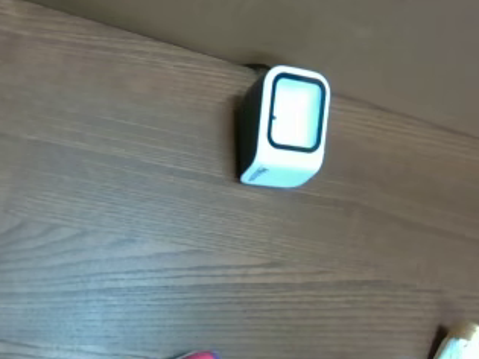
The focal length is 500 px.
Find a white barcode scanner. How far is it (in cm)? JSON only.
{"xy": [283, 113], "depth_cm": 55.5}
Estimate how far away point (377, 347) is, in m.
0.636
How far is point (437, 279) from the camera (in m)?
0.699
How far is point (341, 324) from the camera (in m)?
0.621
